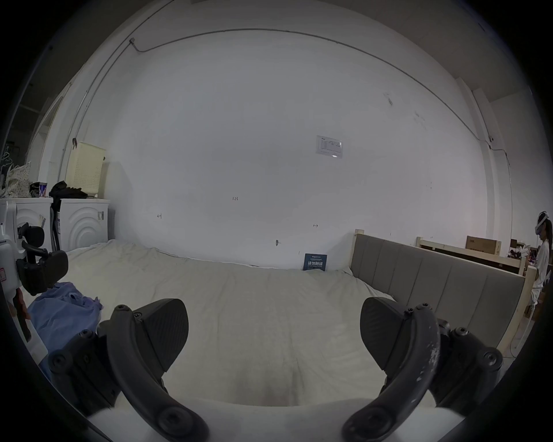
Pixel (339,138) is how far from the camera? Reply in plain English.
It's about 46.7 inches away.
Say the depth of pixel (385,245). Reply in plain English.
Looks like 30.6 inches.
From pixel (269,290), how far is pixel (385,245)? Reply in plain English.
Close to 26.7 inches.
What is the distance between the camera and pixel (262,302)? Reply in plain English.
Roughly 24.9 inches from the viewpoint.
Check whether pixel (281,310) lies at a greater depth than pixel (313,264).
no
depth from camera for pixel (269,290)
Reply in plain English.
I'd estimate 29.9 inches.
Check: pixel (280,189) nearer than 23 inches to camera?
no
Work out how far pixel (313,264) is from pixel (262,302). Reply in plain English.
~26.7 inches
